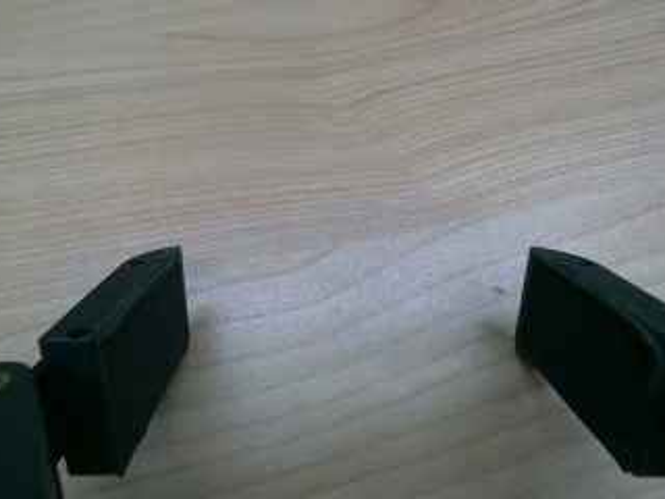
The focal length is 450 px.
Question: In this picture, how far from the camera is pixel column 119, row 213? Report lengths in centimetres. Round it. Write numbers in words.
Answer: Twelve centimetres

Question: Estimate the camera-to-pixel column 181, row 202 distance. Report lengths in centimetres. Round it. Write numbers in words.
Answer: Twelve centimetres

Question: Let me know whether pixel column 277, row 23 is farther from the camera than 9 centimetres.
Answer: Yes

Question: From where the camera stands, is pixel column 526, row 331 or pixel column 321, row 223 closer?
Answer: Pixel column 526, row 331

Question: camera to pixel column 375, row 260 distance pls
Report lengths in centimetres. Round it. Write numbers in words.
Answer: Eleven centimetres

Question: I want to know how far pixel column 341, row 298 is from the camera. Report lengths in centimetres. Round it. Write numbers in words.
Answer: Eleven centimetres

